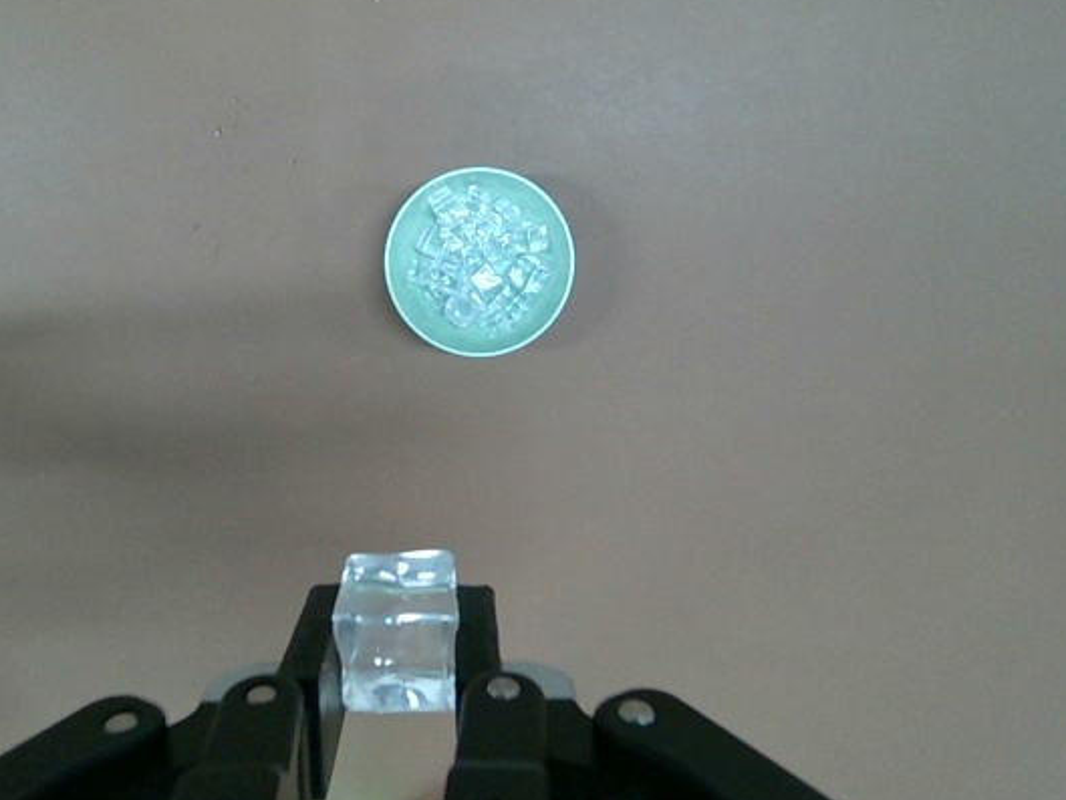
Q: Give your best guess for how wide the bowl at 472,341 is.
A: 13.5 centimetres or so.
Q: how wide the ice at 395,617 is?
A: 2.2 centimetres, roughly.
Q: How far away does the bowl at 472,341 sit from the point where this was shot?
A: Somewhere near 57.8 centimetres.
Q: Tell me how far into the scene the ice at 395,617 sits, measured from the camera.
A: Close to 13.9 centimetres.
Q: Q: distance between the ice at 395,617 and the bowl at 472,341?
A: Estimated: 44.3 centimetres.
